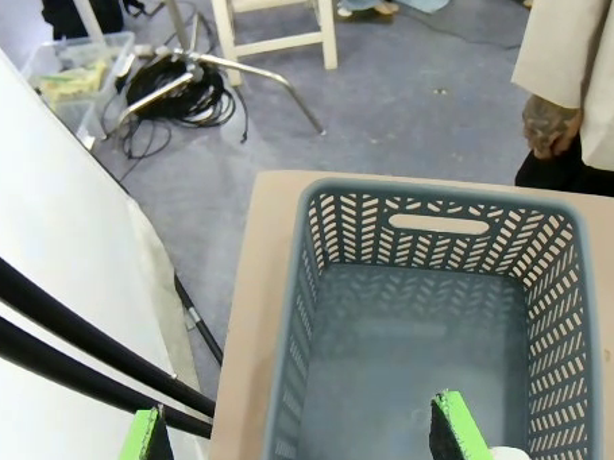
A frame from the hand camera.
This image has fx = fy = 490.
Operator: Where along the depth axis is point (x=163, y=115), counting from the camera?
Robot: About 1.78 meters.
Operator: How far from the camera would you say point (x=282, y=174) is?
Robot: About 0.54 meters.
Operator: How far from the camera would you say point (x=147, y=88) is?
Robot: About 1.84 meters.
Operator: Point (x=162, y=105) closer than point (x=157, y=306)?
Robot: No.
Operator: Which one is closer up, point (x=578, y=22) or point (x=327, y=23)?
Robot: Point (x=578, y=22).
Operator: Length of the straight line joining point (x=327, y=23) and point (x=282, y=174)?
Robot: About 1.39 meters.
